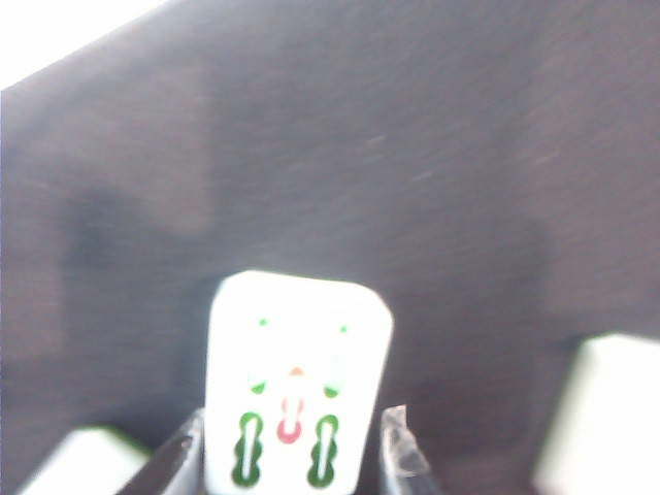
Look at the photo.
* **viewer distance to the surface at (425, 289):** 0.121 metres
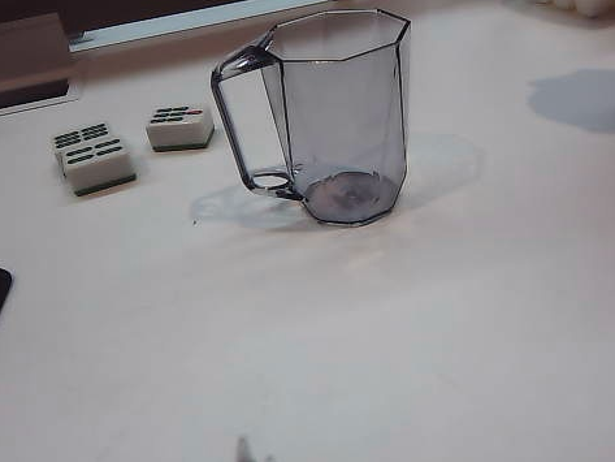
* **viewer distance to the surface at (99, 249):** 0.363 metres
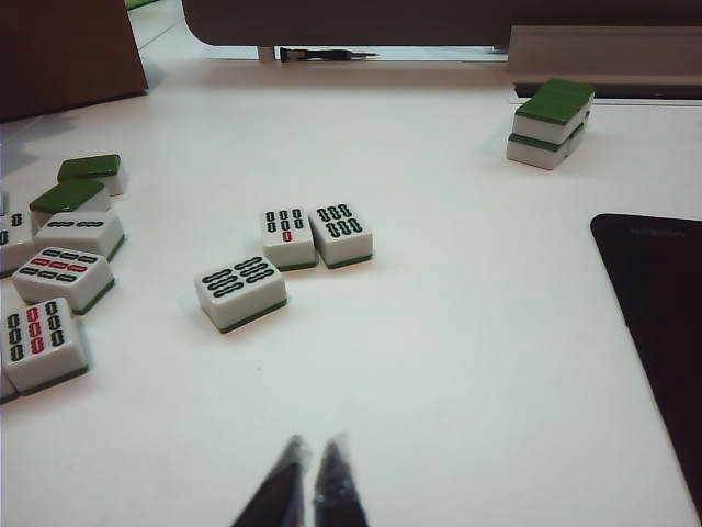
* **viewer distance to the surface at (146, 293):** 0.321 metres
